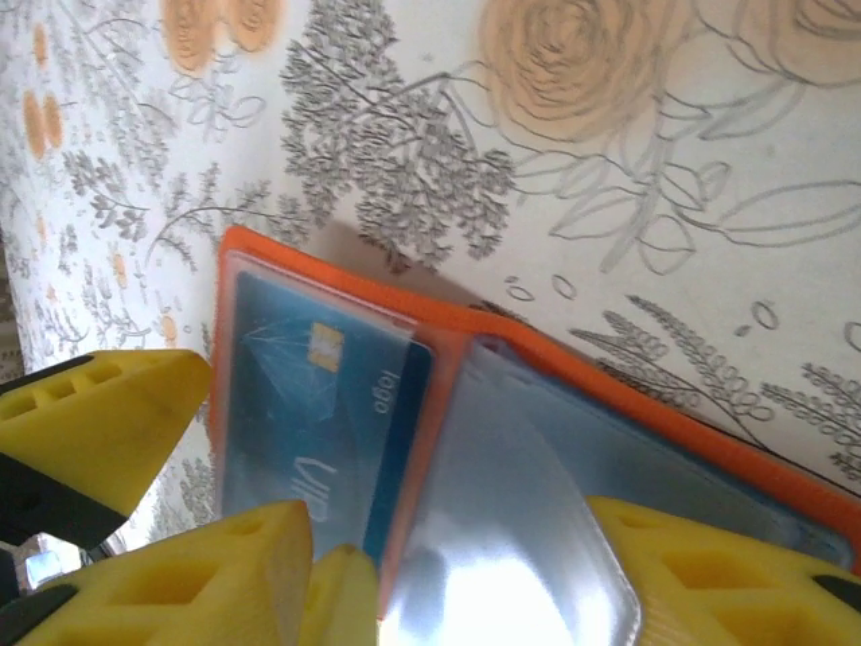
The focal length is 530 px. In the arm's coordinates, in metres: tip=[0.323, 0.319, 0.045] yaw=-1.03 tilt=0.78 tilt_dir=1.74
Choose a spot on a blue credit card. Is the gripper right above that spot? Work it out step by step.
Blue credit card: at (327, 380)
Going straight down, the gripper lands at: (498, 486)
Offset right in the picture ≈ -0.039 m
Offset up in the picture ≈ 0.018 m
Picture right, in the arm's axes = (cos(yaw), sin(yaw)) = (cos(-1.03), sin(-1.03)) = (0.515, -0.857)
Picture up, in the arm's axes = (-sin(yaw), cos(yaw)) = (0.857, 0.515)
Move = offset right × picture right + offset up × picture up = -0.039 × (0.515, -0.857) + 0.018 × (0.857, 0.515) = (-0.005, 0.043) m
Target = tip + move = (0.323, 0.319) + (-0.005, 0.043) = (0.318, 0.362) m
Distance to move = √((-0.005)² + 0.043²) = 0.043 m
Lined up (within 0.02 m)? 0.043 ≥ 0.02, so no
